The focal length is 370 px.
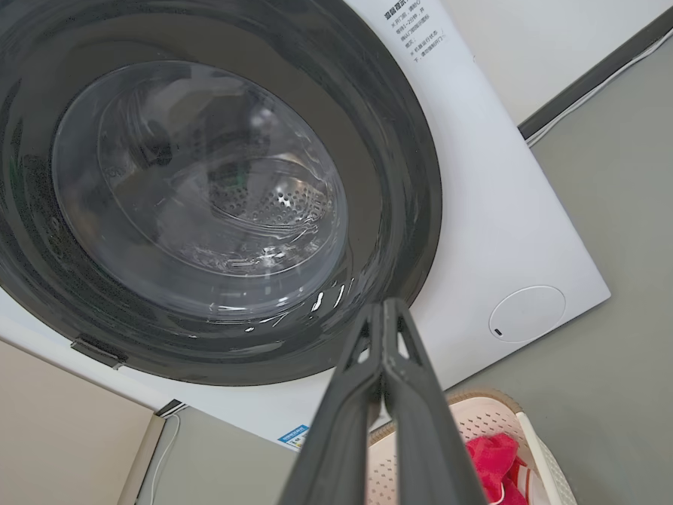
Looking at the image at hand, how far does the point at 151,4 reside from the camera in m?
0.27

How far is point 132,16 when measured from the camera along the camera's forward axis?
0.28 metres

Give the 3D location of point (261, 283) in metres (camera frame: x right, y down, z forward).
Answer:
(-0.095, 0.040, 0.494)

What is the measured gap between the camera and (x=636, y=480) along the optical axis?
0.37m

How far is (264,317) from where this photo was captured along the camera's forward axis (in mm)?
494

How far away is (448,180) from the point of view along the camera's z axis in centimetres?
36.6

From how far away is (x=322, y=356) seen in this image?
0.50m

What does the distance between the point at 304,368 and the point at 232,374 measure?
98 mm

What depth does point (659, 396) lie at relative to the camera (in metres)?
0.40

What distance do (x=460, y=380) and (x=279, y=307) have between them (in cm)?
33.0

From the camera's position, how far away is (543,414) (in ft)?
1.56

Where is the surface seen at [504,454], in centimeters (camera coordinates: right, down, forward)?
(16.9, 20.4, 35.4)

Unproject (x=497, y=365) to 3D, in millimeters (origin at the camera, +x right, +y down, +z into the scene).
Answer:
(258, 183, 571)

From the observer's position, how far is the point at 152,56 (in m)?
0.30
